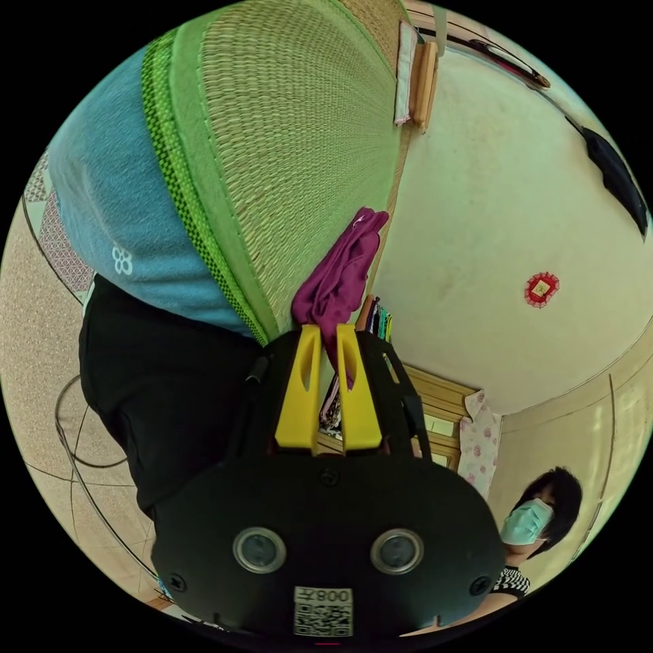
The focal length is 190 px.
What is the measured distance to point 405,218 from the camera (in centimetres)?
121.4

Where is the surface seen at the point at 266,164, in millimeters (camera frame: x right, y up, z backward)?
(-43, 115, -98)

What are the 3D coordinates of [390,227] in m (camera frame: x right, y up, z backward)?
(0.490, 0.804, -1.321)

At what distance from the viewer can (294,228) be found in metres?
0.174

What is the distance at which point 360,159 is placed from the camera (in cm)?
28.1

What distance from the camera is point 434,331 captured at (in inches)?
79.03

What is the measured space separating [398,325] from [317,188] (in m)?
2.194

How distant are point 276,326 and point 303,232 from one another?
0.354ft

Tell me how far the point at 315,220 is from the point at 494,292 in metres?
1.813

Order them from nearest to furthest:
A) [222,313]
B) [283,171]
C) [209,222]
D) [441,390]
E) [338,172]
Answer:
1. [209,222]
2. [283,171]
3. [222,313]
4. [338,172]
5. [441,390]

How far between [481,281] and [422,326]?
2.826 ft

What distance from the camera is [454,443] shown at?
82.17 inches

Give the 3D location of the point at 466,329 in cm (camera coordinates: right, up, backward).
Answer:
(149.3, 1.2, -174.8)

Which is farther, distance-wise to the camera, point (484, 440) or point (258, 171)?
point (484, 440)

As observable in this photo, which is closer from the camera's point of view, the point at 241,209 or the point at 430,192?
the point at 241,209

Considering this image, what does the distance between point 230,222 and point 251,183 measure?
31 mm

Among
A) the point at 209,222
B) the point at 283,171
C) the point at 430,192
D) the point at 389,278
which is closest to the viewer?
the point at 209,222

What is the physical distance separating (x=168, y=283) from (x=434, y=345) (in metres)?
2.558

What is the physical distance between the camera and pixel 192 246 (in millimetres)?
91

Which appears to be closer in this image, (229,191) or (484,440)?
(229,191)

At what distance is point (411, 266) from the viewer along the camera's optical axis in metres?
1.515

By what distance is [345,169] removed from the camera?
0.778ft

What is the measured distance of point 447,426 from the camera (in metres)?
2.235
